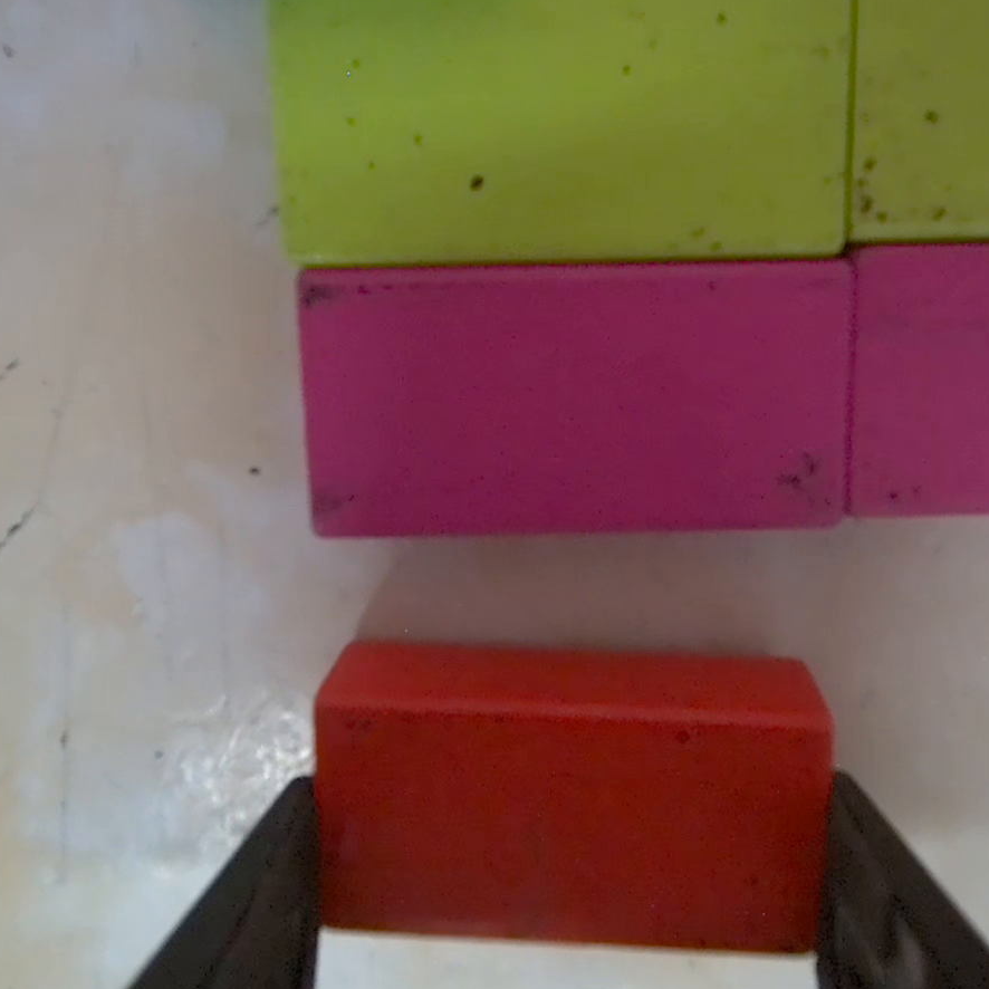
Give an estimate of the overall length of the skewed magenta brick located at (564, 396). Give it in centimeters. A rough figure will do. 6
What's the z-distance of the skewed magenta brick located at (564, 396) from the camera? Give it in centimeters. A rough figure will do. 8
